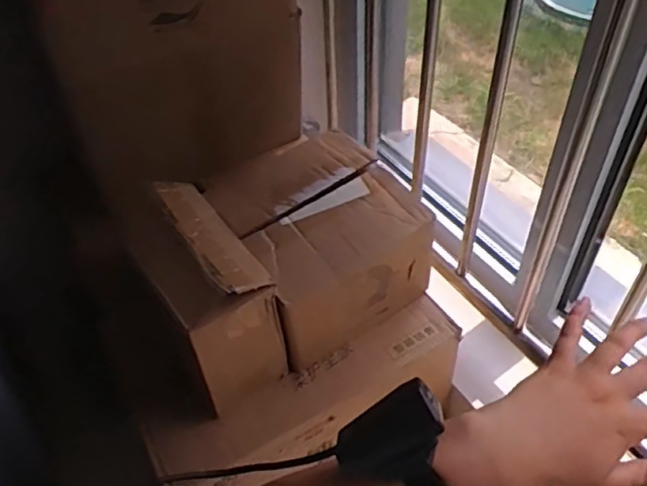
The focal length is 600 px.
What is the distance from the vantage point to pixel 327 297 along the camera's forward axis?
29.62 inches

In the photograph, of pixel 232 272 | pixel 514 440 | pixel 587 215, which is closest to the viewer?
pixel 514 440

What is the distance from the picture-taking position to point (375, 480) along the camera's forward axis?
0.376 m

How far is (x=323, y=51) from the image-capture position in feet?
3.339

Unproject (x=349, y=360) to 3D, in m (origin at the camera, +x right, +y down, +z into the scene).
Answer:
(0.036, 0.163, 0.835)

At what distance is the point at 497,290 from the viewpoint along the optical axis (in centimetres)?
102.6

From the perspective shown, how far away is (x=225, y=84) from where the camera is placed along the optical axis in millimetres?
895

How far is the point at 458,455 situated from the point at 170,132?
707 mm

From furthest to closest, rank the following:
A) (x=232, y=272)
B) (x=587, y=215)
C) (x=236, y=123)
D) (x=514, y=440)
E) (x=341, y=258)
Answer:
1. (x=236, y=123)
2. (x=587, y=215)
3. (x=341, y=258)
4. (x=232, y=272)
5. (x=514, y=440)

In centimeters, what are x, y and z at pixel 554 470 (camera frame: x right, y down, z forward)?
(14.4, 14.2, 37.5)

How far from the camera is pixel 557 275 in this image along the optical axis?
2.956 feet

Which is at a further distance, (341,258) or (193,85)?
(193,85)

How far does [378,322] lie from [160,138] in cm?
43.9

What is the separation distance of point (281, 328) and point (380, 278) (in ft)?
0.481

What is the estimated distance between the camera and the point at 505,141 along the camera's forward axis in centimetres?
272.7

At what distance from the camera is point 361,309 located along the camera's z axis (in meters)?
0.826

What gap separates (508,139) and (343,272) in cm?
220.6

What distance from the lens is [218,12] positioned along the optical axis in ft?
2.581

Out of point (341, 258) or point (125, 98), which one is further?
point (125, 98)

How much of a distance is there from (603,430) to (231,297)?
389mm

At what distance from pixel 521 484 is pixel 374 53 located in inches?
36.62

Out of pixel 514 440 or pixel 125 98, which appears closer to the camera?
pixel 514 440

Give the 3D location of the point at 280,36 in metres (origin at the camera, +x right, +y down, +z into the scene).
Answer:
(-0.061, -0.294, 0.857)
